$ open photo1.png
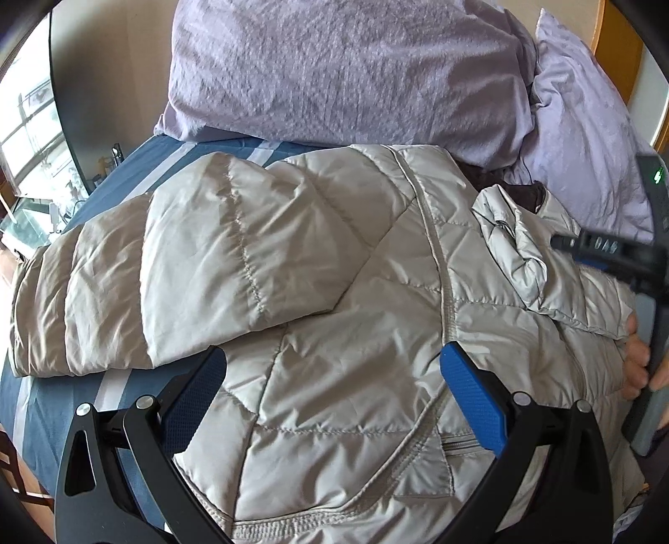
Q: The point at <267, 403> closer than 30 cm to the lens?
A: yes
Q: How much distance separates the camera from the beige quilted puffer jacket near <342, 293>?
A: 19.0 cm
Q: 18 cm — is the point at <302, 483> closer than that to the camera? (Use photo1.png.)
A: yes
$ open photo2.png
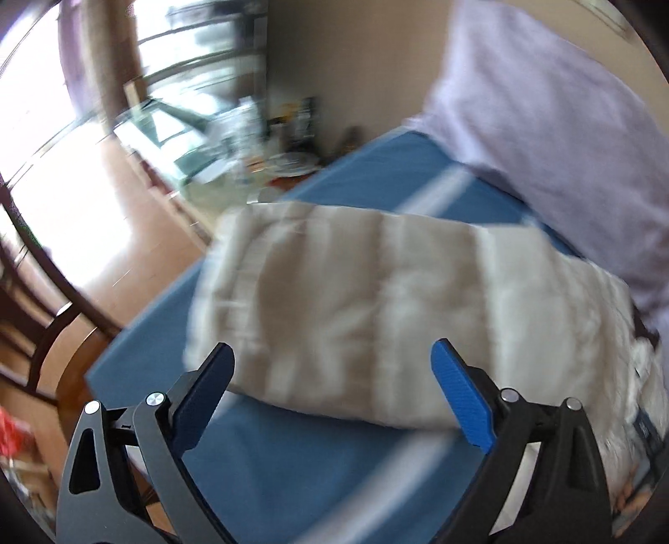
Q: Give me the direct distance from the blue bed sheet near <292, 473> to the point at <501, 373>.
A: 17.4 cm
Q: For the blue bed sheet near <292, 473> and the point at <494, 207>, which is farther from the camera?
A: the point at <494, 207>
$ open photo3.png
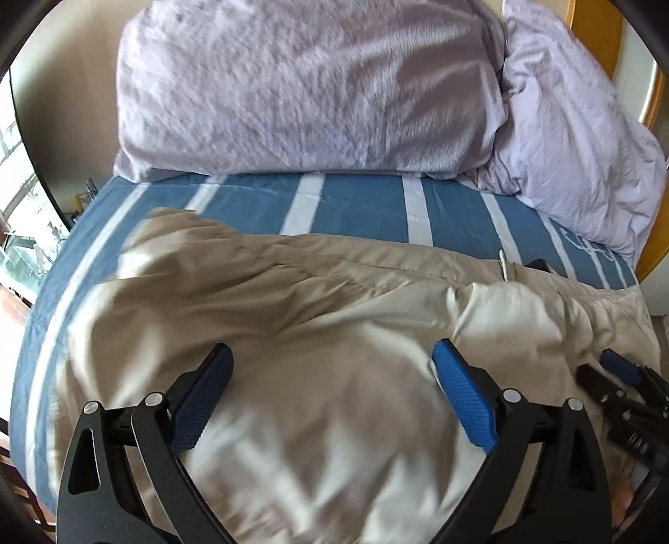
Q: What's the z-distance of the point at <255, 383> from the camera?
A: 10.9 cm
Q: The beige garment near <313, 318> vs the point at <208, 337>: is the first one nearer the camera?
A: no
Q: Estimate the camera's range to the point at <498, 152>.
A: 30.0 cm
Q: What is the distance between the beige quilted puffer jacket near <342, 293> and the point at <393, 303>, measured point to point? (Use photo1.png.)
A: 3.9 cm
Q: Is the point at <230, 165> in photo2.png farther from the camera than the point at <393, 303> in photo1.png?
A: yes
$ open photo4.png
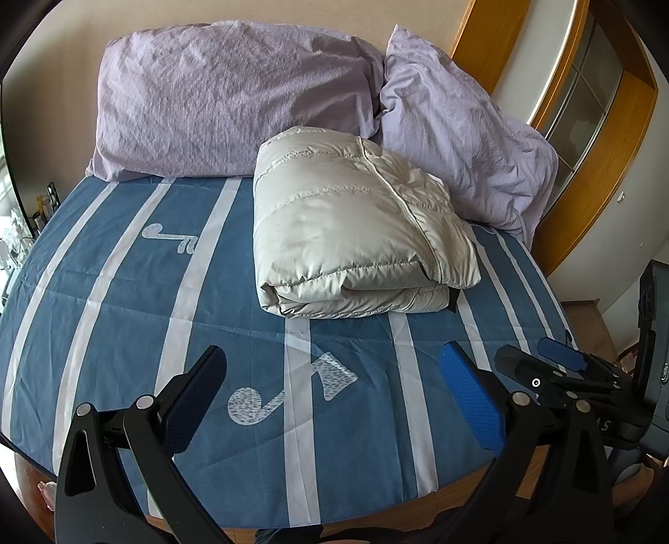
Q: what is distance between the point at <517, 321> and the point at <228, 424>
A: 45.4 cm
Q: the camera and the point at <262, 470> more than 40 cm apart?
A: no
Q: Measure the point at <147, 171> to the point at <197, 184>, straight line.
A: 11.5 cm
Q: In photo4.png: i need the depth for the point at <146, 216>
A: 34.0 cm
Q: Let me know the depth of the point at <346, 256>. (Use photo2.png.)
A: 19.6 cm
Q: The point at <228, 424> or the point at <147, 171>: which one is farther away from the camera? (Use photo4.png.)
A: the point at <147, 171>
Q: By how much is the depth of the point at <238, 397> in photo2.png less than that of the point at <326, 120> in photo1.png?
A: 15.5 cm
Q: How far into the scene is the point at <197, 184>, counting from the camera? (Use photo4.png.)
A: 42.1 cm
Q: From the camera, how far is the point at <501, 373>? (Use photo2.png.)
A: 16.5 cm
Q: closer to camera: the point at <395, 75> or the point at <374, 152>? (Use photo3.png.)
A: the point at <395, 75>
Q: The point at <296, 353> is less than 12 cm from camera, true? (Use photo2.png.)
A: no
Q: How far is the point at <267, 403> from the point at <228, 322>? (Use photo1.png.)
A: 5.7 cm
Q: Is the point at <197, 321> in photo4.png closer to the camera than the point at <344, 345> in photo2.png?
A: no
